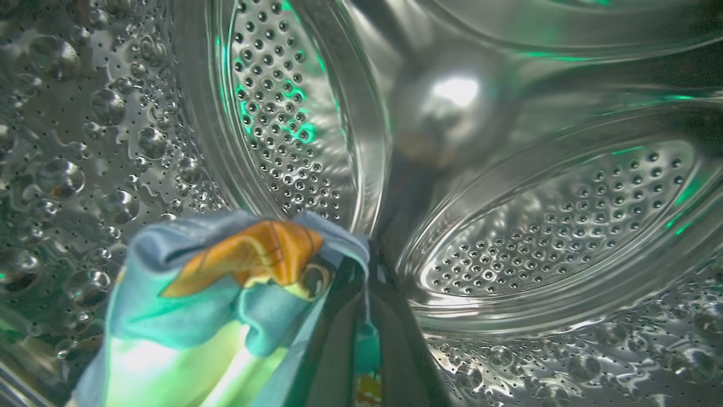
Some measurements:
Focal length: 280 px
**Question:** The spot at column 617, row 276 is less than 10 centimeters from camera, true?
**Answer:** Nope.

